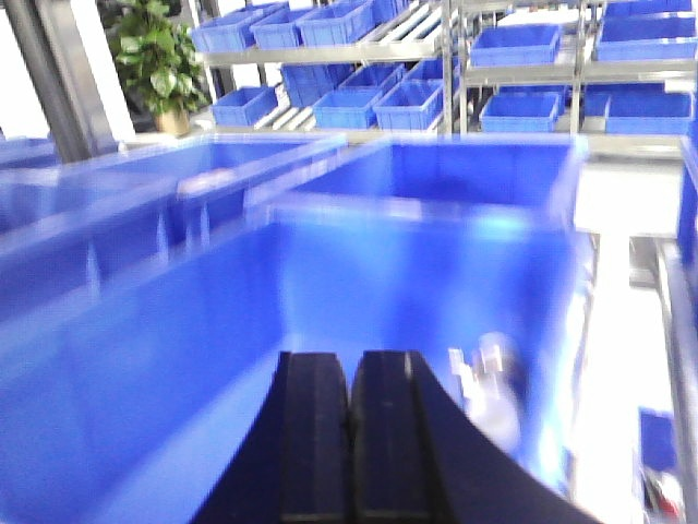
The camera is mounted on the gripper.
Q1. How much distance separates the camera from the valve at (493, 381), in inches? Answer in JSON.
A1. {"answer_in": 19.3}

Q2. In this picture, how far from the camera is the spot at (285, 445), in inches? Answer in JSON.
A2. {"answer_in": 3.5}

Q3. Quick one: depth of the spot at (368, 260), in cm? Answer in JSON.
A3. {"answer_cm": 56.0}

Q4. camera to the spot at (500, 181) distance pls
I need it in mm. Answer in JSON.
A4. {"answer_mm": 905}

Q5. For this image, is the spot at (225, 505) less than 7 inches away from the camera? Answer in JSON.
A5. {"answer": true}

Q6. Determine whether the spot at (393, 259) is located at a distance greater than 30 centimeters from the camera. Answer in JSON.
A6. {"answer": true}

